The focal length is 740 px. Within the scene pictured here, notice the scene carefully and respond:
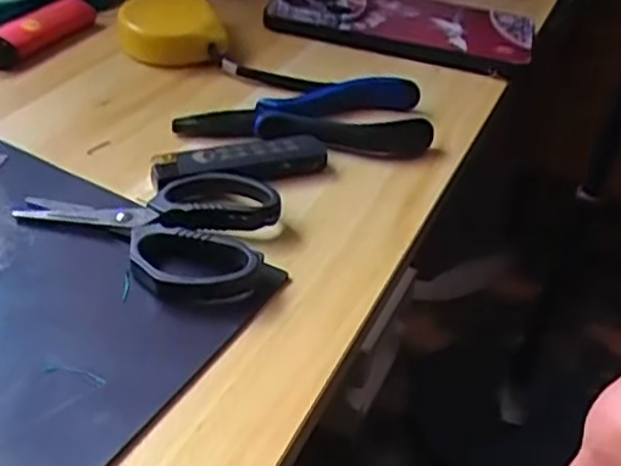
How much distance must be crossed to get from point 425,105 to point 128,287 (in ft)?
0.666

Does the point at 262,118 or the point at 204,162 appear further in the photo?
the point at 262,118

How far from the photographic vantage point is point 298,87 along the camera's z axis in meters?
0.394

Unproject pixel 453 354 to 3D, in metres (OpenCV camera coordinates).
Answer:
(0.263, 0.224, 1.367)

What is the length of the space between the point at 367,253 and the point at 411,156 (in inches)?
3.12

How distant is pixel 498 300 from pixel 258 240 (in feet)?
4.461

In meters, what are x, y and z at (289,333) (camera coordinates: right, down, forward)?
(-0.007, 0.035, 0.262)

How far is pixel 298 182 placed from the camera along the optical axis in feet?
1.087

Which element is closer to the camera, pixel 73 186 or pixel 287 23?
pixel 73 186

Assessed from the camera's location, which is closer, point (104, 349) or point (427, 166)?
point (104, 349)

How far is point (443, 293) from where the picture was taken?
1536mm

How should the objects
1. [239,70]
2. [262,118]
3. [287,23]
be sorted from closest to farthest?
[262,118]
[239,70]
[287,23]

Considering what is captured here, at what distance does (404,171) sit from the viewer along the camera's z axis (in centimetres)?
35.1

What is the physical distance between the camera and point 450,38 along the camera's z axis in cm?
45.6

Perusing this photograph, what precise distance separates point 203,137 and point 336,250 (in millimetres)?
97

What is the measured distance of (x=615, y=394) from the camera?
0.129 m

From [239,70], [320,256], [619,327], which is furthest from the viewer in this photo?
[619,327]

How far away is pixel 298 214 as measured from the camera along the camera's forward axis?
314 millimetres

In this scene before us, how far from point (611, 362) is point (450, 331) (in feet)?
1.001

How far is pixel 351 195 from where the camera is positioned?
1.078 feet

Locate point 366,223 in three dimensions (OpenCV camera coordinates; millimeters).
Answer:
(24, -4, 316)

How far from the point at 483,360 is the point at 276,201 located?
1.166 m

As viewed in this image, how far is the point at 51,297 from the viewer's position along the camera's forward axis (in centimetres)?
26.3
